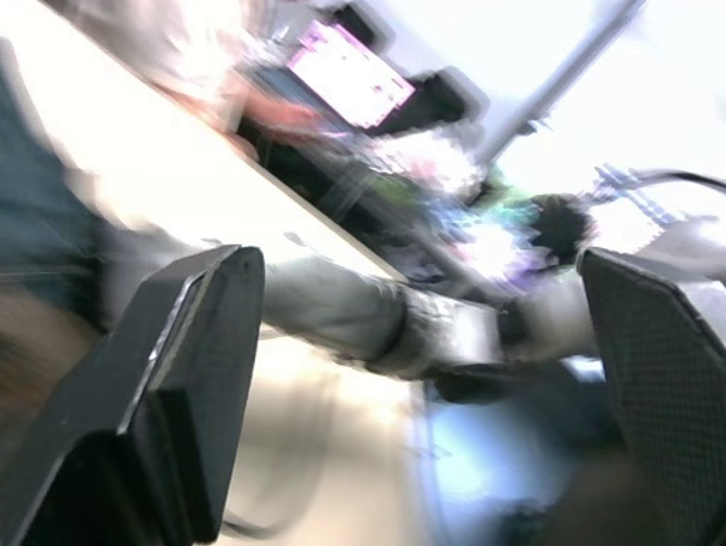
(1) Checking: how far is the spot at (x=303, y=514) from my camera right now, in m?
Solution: About 0.317 meters
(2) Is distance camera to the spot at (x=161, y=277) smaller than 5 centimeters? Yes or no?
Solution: No
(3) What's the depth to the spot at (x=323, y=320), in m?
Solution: About 0.293 meters
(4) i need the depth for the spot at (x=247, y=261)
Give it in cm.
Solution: About 9.6 centimeters
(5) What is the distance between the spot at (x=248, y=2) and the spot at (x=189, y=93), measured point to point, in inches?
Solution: About 10.6 inches
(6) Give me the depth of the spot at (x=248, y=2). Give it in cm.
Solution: About 96.6 centimeters
